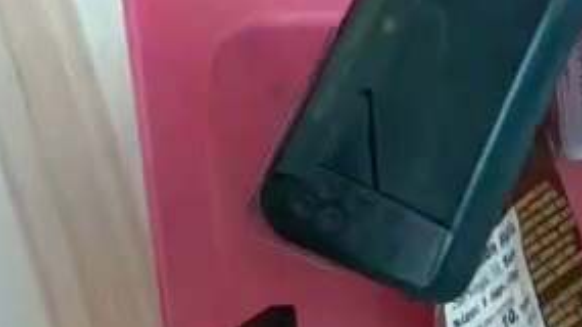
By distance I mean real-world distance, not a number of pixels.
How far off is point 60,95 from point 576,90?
122 millimetres

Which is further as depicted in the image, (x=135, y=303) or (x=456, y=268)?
(x=135, y=303)

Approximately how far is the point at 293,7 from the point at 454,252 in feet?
0.342

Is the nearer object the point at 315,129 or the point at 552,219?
the point at 315,129

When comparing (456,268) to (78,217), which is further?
(78,217)

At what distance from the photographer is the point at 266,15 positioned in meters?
0.174

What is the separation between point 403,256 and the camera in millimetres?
86

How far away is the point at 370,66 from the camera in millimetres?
88

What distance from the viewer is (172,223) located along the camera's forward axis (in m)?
0.168

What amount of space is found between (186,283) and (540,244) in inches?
3.34

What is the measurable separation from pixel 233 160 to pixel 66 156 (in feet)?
0.126

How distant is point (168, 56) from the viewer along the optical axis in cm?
17.2

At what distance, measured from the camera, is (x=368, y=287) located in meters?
0.169

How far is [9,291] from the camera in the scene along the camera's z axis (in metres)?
0.164

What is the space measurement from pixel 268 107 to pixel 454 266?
9.4 centimetres

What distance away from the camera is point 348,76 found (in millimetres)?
88

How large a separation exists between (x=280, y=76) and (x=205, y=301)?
0.059m

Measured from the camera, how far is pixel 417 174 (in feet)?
0.282

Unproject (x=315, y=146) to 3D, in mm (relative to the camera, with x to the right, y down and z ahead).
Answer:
(3, -2, 88)

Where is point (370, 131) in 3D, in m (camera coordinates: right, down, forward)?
(0.011, -0.004, 0.087)

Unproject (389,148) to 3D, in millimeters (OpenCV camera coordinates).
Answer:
(13, -2, 86)
